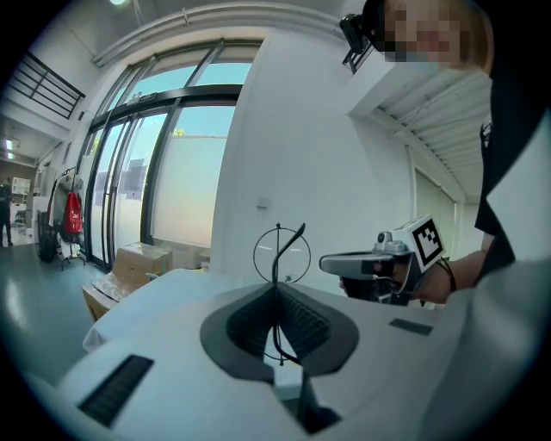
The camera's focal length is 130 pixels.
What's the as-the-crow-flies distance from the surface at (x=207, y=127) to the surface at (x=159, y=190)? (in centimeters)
about 95.4 cm

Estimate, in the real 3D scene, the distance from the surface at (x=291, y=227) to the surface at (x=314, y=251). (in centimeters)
about 29.6 cm

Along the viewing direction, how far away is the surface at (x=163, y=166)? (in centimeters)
about 120.8 cm

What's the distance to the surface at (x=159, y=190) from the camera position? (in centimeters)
about 121.3 cm

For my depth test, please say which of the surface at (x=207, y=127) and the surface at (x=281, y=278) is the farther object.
the surface at (x=207, y=127)

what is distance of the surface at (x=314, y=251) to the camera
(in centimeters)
about 108.5 cm

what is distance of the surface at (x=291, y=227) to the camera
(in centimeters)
about 105.5 cm

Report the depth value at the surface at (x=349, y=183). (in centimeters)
about 113.1 cm

